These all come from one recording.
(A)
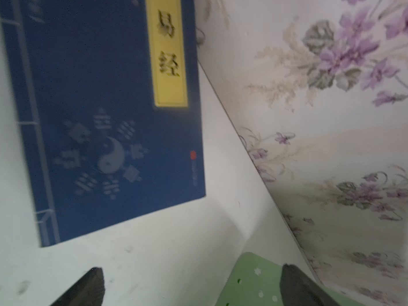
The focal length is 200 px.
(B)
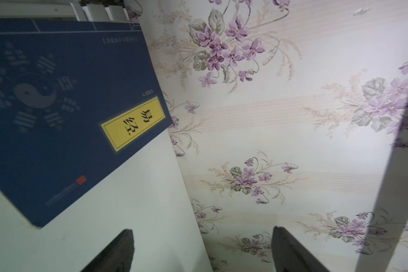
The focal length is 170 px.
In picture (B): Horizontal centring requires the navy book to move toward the right.
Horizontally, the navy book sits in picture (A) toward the left.
